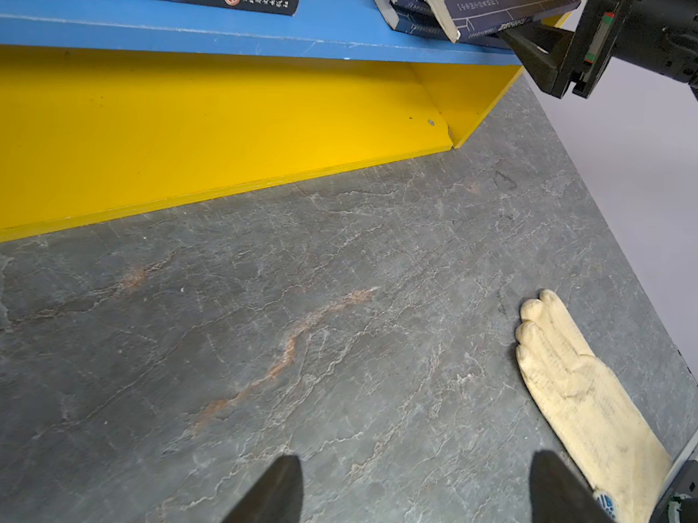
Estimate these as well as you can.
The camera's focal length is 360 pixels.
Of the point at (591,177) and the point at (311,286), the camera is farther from the point at (591,177).
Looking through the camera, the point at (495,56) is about 338 mm away.
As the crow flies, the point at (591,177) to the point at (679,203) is 147 mm.
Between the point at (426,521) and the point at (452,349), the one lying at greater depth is the point at (452,349).
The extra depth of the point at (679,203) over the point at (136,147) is 210 mm.
